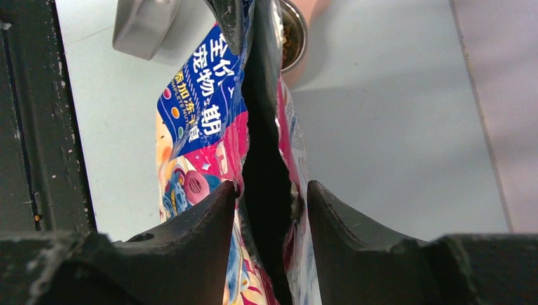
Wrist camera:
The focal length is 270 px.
* **fingers to the bag at (197, 121) forward along the gripper's axis:** 0.068 metres
* **the bag at (197, 121) offset from gripper (L/R):** left 0.055 metres
